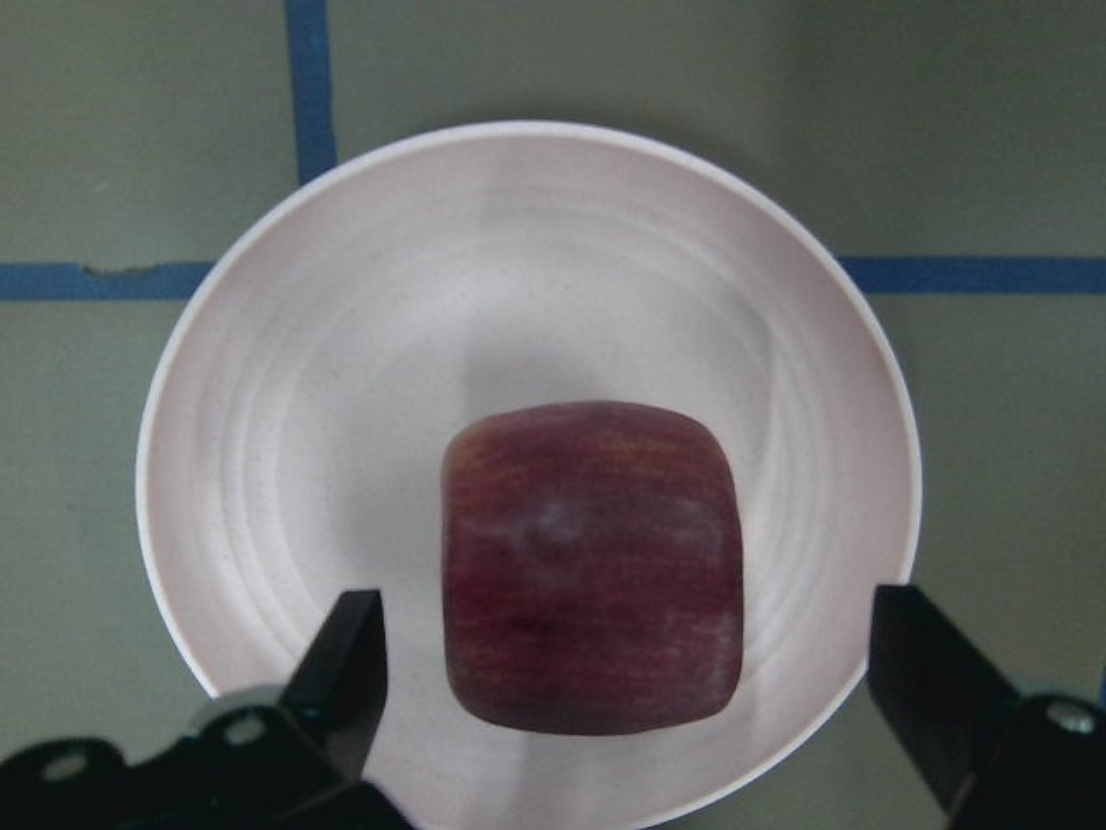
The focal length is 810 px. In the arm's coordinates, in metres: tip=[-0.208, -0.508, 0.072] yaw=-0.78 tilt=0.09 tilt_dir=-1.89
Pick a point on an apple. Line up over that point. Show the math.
Apple: at (593, 569)
Spot straight below the gripper: (625, 608)
Gap right in the picture ≈ -0.006 m
Gap up in the picture ≈ 0.010 m
Picture right, in the arm's axes = (cos(yaw), sin(yaw)) = (cos(-0.78), sin(-0.78)) = (0.711, -0.703)
Picture up, in the arm's axes = (-sin(yaw), cos(yaw)) = (0.703, 0.711)
Move = gap right · picture right + gap up · picture up = -0.006 · (0.711, -0.703) + 0.010 · (0.703, 0.711) = (0.003, 0.011) m
Target = tip + move = (-0.208, -0.508) + (0.003, 0.011) = (-0.205, -0.497) m
Distance to move = √(0.003² + 0.011²) = 0.011 m
Lined up before the move (within 0.02 m)? 0.011 < 0.02, so yes
